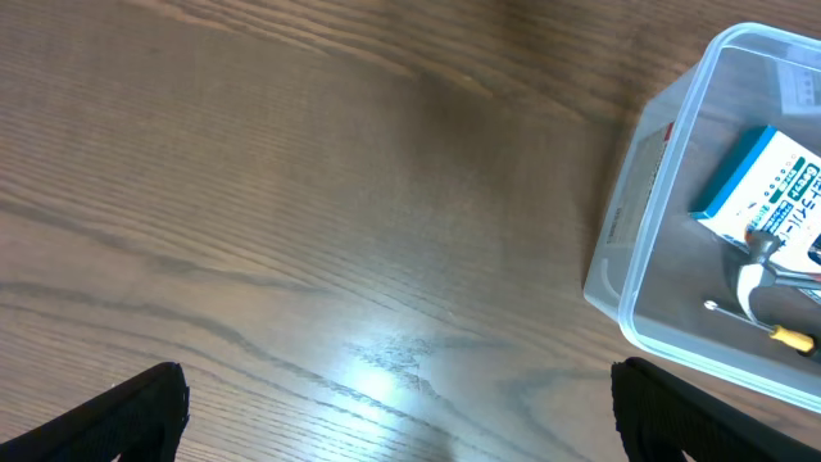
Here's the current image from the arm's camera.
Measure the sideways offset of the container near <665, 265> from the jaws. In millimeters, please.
Right: 192 millimeters.
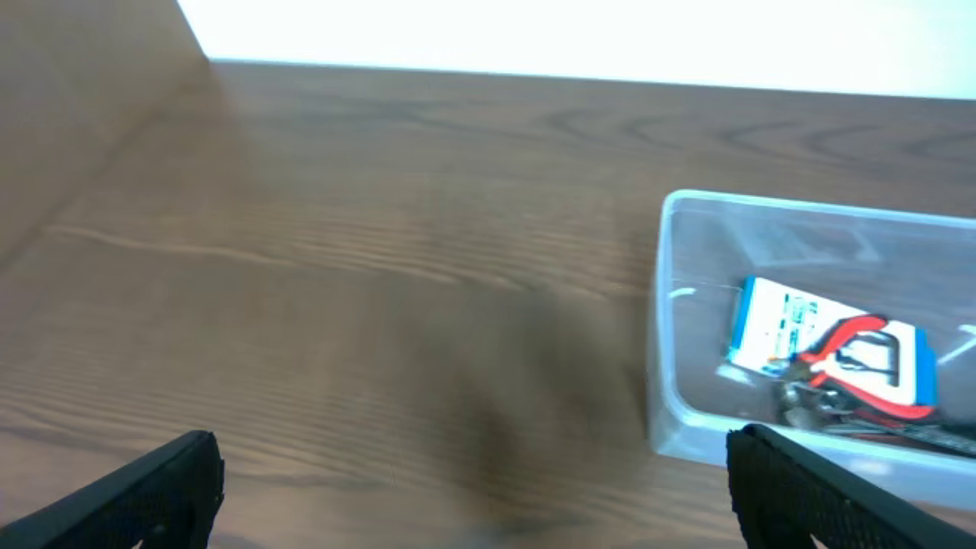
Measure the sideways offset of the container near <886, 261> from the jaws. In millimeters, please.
Right: 324 millimeters.
